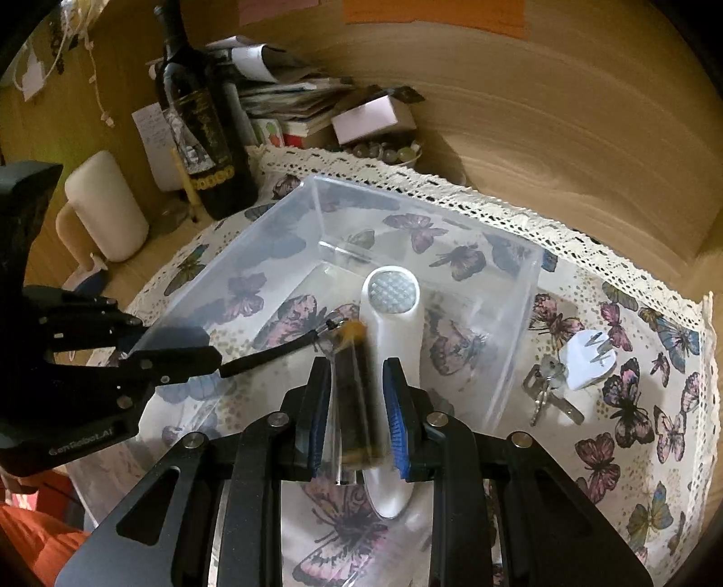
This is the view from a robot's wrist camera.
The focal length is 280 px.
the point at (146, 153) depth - 0.284 meters.
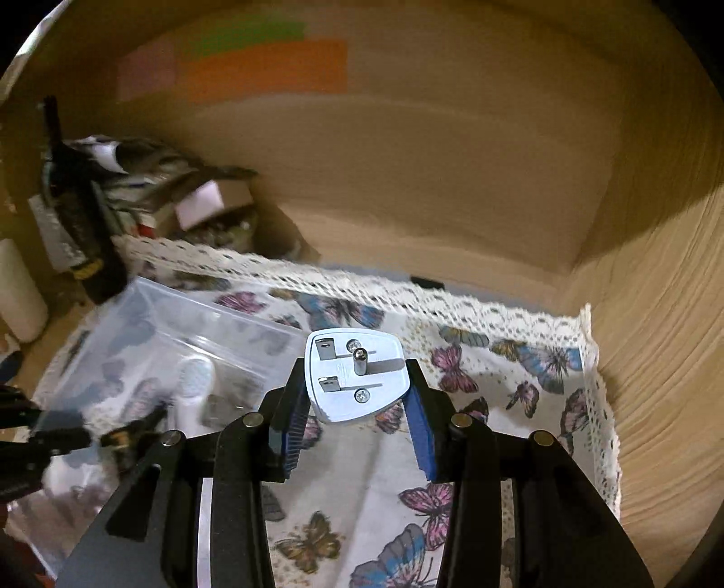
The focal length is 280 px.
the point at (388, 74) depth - 0.204 meters.
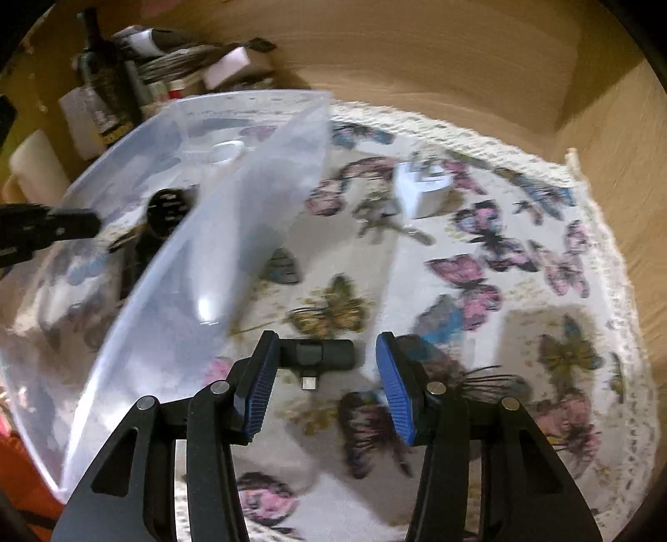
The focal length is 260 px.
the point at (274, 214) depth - 0.144 meters.
